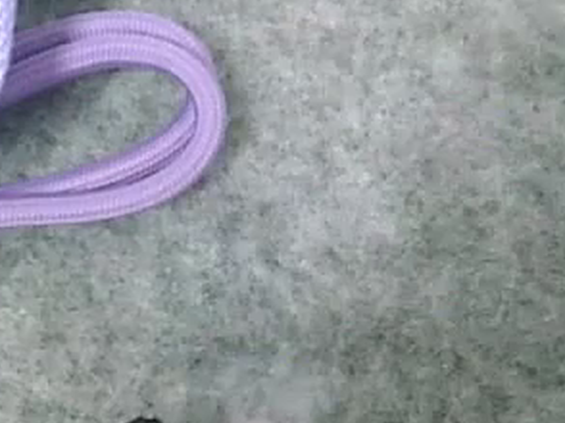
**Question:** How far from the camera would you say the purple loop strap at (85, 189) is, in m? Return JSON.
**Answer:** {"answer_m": 0.143}

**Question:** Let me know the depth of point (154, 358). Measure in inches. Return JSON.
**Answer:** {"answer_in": 5.4}

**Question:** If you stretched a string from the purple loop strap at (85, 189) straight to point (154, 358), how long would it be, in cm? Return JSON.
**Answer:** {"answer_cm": 3.0}

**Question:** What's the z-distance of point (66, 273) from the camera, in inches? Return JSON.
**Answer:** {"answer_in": 5.6}

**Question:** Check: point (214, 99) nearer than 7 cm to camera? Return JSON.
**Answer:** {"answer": false}

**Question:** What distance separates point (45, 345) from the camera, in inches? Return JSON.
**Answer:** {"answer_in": 5.4}

